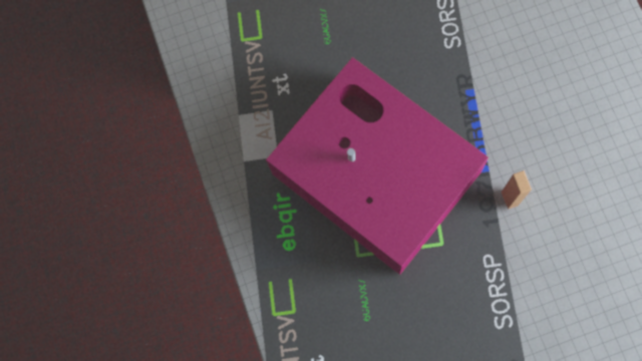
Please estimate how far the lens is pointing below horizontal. about 76°
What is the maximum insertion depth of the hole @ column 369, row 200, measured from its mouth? about 0.7 cm
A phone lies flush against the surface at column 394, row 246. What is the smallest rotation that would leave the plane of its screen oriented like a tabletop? about 0°
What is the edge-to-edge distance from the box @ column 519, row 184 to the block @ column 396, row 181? about 3.5 cm
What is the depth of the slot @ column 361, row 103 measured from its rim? about 4.4 cm
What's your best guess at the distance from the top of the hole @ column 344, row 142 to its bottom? about 1.0 cm
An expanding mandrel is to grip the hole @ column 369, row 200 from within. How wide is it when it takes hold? about 0.9 cm
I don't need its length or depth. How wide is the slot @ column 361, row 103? about 3.2 cm
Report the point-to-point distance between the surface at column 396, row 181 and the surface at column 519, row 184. about 14.2 cm
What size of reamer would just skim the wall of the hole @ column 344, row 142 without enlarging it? about 1.5 cm
